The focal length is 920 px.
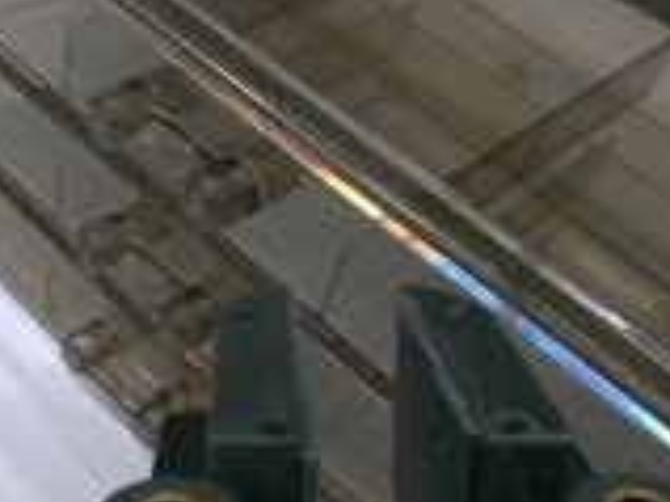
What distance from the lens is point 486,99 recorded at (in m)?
0.25

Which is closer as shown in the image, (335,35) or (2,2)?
(2,2)

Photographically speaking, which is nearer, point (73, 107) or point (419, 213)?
point (419, 213)

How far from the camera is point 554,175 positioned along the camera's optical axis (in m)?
0.22

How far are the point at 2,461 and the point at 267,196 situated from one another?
99 millimetres

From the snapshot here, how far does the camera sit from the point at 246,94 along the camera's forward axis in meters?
0.15

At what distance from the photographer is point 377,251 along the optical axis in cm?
14.4

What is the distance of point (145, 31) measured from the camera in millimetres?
158

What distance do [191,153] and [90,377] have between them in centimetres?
8.8

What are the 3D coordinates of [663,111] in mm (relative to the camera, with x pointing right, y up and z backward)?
(83, 35, -242)

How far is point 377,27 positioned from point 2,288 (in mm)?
122

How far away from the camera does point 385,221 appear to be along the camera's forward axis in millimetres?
140

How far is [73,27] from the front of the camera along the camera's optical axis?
0.562 feet

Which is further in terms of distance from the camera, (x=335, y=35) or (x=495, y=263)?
(x=335, y=35)

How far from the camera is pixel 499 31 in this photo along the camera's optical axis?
26.0cm

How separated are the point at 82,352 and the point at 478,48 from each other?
0.445 feet

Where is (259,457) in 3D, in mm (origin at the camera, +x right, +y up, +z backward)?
(-6, -16, -71)
